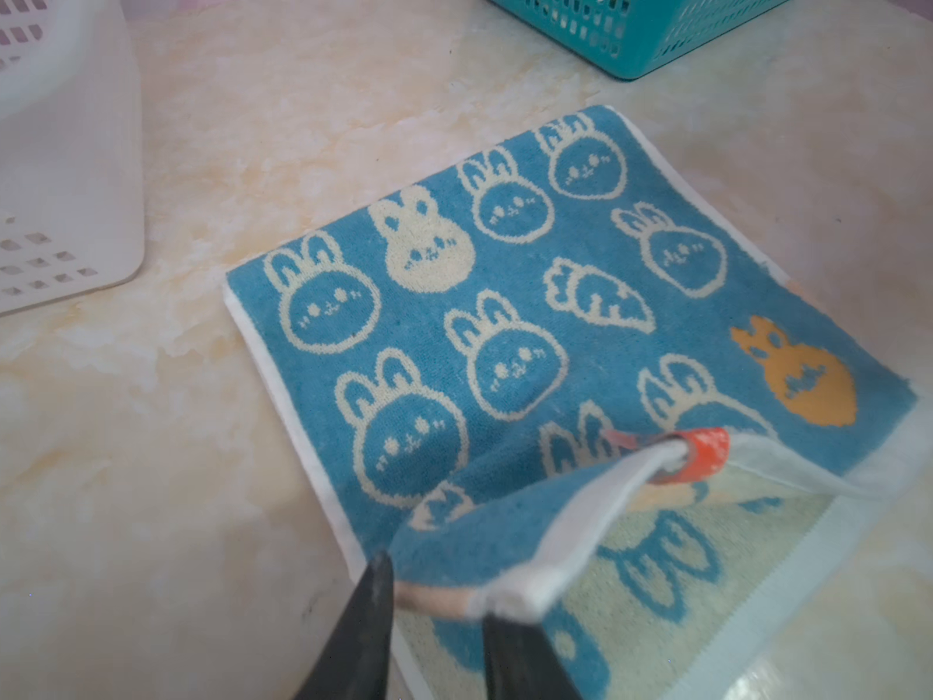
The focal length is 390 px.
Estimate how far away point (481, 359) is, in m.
0.185
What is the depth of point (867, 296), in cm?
21.4
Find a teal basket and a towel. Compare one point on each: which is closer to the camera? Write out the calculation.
Teal basket: at (625, 35), depth ≈ 28.4 cm
Towel: at (540, 304), depth ≈ 19.9 cm
Depths: 19.9 < 28.4
Closer to the camera: towel
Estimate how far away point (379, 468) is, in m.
0.162
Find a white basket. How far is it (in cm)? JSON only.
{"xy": [15, 108], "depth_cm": 11.1}
